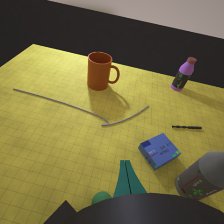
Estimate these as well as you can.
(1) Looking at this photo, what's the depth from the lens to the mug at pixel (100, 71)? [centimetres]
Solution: 50.3 cm.
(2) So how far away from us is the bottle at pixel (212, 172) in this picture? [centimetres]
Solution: 26.5 cm.
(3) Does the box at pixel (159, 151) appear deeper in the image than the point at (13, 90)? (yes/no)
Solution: No.
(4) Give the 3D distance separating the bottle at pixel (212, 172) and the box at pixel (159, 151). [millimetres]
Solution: 140 mm.
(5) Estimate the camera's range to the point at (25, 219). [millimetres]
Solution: 282 mm.
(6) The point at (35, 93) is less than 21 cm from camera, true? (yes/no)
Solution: No.
